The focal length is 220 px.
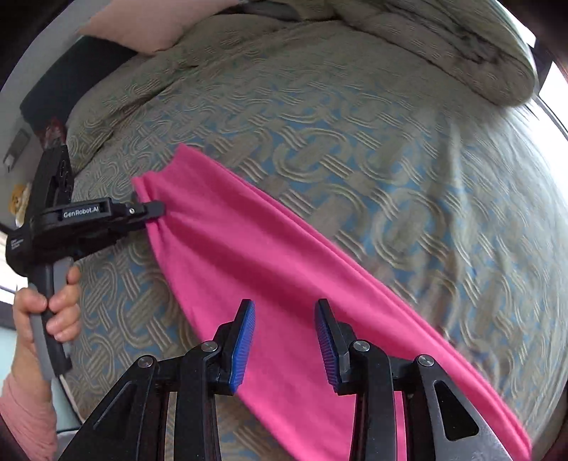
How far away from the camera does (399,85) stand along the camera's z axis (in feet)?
0.771

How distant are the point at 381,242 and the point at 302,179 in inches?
3.53

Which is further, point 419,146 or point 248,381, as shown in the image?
point 419,146

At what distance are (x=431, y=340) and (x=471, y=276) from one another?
79 millimetres

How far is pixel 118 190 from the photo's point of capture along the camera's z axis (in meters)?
0.223

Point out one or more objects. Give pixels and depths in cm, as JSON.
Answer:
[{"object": "pink pants", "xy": [270, 277], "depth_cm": 16.1}, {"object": "patterned bed cover", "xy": [391, 160], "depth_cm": 19.3}]

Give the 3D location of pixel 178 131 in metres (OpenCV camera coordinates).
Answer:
(-0.149, -0.165, 0.245)

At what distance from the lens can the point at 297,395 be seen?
0.444 feet

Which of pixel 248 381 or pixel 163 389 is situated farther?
pixel 248 381

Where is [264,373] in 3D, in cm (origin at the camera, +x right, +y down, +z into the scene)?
(-1.6, 9.1, 14.3)

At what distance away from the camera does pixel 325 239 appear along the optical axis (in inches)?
6.75

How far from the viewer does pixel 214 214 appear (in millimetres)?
188

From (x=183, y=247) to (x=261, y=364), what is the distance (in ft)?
0.392

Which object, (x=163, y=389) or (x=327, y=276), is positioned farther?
(x=327, y=276)

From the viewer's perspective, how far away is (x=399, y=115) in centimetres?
21.3

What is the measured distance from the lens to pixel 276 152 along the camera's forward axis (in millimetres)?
207

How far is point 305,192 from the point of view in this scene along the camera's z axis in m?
0.190

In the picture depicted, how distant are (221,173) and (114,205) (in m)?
0.107
